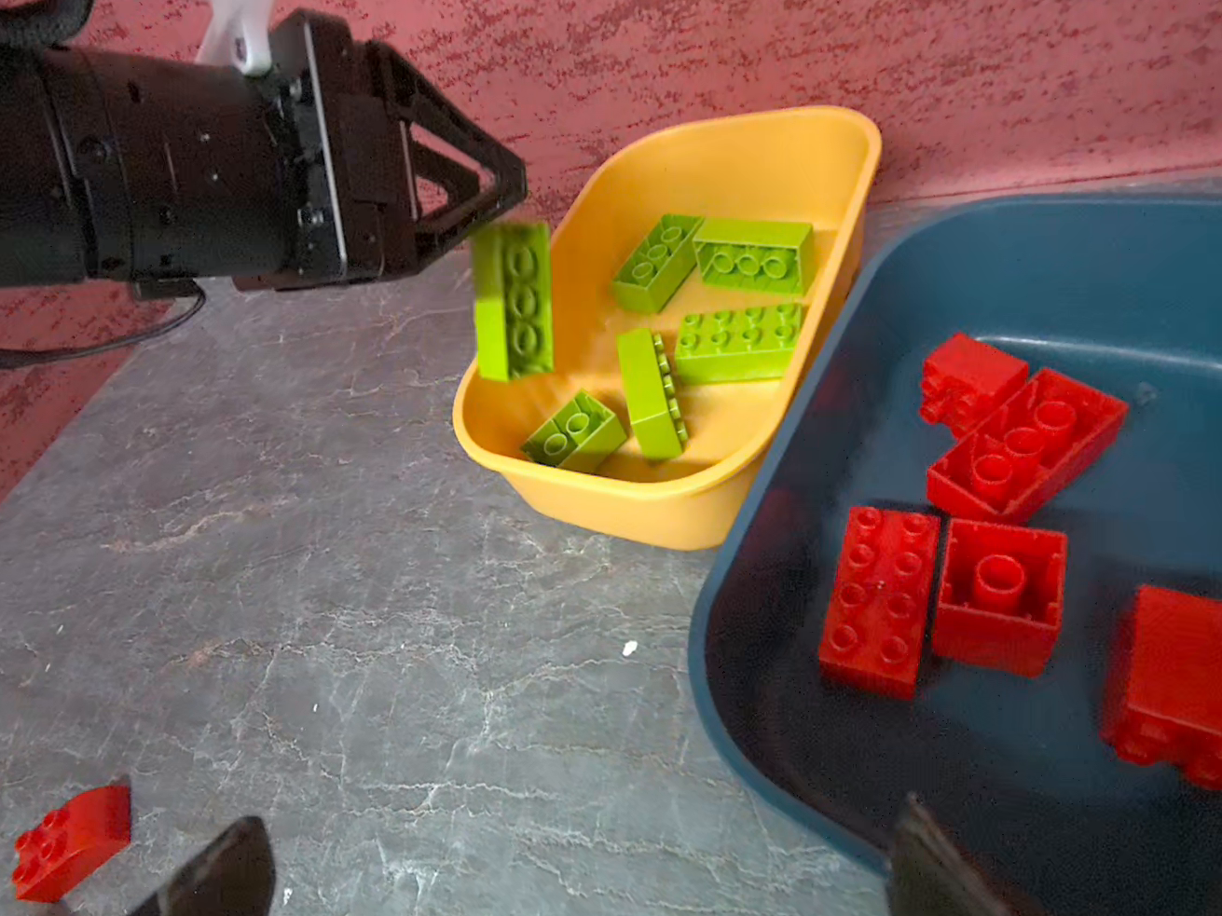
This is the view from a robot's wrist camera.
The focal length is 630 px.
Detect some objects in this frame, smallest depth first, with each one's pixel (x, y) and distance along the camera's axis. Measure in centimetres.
- red toy brick: [1000, 601]; 19.9 cm
- red toy brick: [875, 628]; 22.7 cm
- red toy brick: [1034, 445]; 24.3 cm
- red toy brick: [966, 378]; 25.3 cm
- red toy brick: [72, 841]; 31.5 cm
- yellow bin: [817, 165]; 35.1 cm

